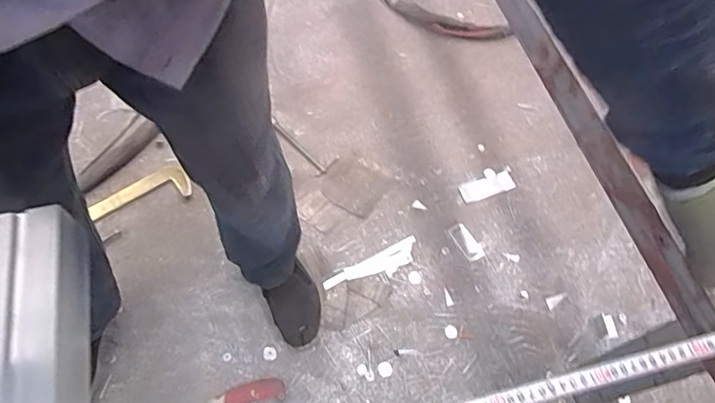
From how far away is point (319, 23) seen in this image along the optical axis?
158.0cm

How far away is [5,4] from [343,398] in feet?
3.086

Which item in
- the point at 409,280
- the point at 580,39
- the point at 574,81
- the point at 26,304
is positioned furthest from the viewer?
the point at 409,280

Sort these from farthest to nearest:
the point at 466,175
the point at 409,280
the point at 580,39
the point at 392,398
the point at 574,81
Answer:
the point at 466,175, the point at 409,280, the point at 392,398, the point at 574,81, the point at 580,39

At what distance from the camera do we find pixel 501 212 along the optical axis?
1.281m

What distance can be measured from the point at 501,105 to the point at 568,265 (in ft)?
1.584

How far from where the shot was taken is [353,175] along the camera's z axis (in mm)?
1318

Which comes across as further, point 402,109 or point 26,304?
point 402,109

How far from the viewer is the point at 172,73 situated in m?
0.505

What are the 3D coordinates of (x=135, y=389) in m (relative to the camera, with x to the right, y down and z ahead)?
(-0.450, 0.380, 1.054)

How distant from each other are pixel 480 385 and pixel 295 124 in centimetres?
79.3

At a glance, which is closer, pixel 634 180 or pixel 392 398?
pixel 634 180

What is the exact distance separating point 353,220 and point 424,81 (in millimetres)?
499

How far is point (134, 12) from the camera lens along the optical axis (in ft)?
1.499

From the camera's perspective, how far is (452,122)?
141.2 centimetres

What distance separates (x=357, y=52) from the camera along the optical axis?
60.32 inches

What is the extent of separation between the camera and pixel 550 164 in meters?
1.346

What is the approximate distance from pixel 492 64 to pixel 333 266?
2.575 feet

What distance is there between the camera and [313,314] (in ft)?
3.615

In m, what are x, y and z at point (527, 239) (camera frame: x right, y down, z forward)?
(0.414, 0.092, 1.250)

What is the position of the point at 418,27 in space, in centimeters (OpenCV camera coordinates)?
(18.8, -53.7, 158.6)

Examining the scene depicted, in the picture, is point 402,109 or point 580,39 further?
point 402,109

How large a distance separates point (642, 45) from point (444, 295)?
92.1cm
